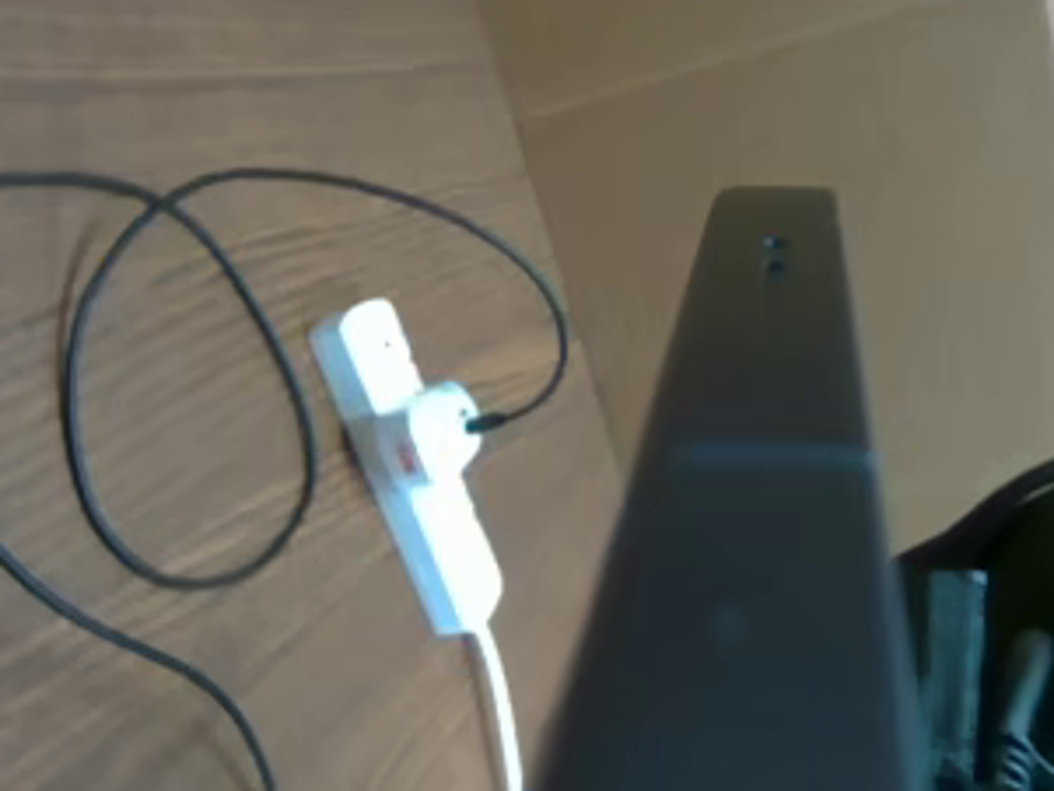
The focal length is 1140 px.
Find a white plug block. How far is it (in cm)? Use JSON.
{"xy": [418, 442], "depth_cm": 62.6}
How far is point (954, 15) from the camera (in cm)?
83.4
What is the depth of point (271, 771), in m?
0.541
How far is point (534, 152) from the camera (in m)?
0.947
